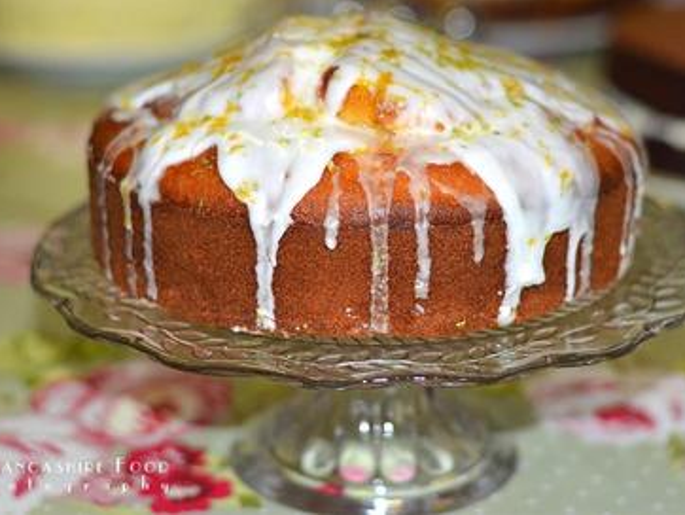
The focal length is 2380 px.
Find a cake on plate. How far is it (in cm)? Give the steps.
Location: (362, 184)
Edges: (93, 184), (642, 188)
Size in pixels = √((642 − 93)² + (188 − 184)²) = 549 px
Actual size ≈ 20.3 cm
Depth = focal length × actual size / size in pixels = 2380 × 20.3 / 549 = 88.0 cm
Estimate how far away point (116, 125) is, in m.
0.933
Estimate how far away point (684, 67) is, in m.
1.241
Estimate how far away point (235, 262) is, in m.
0.874
